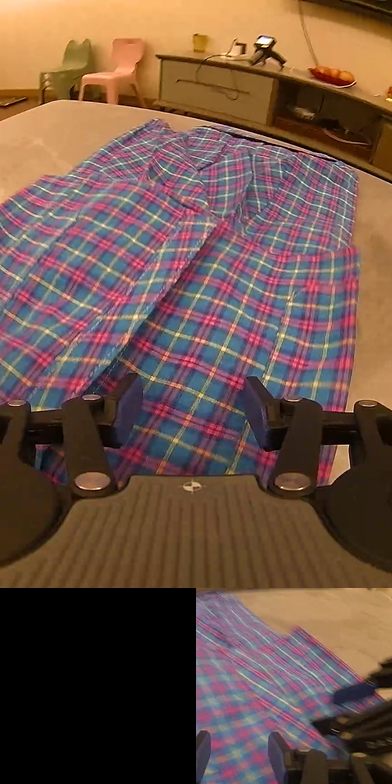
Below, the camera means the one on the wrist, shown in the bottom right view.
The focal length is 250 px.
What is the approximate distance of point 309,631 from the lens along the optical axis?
425 mm

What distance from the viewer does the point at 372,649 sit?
1.365 ft

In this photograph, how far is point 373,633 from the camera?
1.560 feet

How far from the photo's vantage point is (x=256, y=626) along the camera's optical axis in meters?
0.390

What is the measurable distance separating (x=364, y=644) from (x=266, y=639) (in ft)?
0.586

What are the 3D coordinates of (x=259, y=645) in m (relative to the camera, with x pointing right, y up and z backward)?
(-0.047, 0.055, -0.340)

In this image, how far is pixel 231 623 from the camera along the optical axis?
379mm

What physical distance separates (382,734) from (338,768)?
0.071 m

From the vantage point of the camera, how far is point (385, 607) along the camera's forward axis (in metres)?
0.632

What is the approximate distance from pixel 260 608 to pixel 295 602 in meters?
0.095

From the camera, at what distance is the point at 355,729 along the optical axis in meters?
0.180

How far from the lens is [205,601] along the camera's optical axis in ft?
1.416

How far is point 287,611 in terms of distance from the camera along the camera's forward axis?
1.581 feet

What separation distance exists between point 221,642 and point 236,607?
131 millimetres

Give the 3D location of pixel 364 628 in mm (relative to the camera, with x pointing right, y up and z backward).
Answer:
(145, 111, -484)

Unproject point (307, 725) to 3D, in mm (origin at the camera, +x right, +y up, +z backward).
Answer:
(14, -37, -236)

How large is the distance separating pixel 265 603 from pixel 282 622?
0.304 feet
